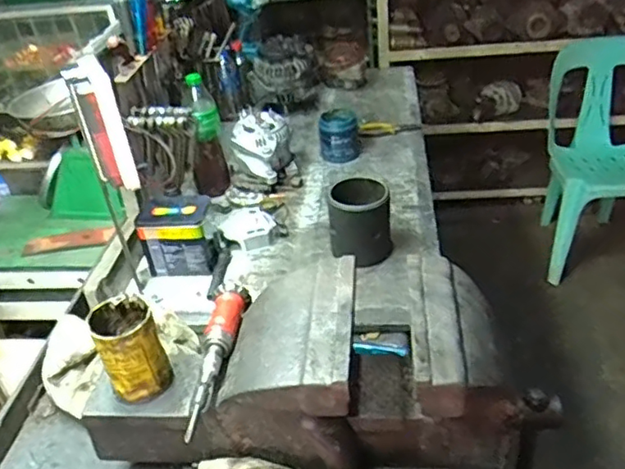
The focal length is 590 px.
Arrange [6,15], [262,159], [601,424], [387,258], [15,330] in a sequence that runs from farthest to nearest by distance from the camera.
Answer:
[601,424] > [15,330] > [6,15] > [262,159] > [387,258]

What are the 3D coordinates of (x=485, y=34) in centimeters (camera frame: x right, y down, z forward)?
(65.8, -76.2, 226.0)

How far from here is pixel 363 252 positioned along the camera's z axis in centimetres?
109.0

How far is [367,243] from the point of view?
108.6 centimetres

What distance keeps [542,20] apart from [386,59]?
1.988 ft

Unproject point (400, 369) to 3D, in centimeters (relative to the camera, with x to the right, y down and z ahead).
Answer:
(10.8, 16.6, 72.9)

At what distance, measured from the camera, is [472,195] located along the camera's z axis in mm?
2727

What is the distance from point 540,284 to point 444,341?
199.0cm

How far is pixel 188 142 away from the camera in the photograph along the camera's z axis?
110.1 cm

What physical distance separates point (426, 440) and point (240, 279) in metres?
0.511

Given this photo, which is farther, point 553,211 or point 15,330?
point 553,211

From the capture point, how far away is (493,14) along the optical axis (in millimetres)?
2313

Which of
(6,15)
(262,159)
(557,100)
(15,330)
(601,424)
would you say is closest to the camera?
(262,159)

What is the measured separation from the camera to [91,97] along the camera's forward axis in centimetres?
83.3

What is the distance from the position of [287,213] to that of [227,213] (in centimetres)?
12.8

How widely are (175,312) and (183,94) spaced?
521 millimetres

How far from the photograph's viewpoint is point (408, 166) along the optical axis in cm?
138.5

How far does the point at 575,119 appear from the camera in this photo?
8.117ft

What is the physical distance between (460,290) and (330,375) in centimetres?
19.3

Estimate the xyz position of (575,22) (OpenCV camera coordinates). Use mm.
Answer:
(1039, -838, 2343)

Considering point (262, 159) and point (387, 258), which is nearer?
point (387, 258)

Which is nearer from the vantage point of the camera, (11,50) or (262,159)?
(262,159)

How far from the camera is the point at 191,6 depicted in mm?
1386
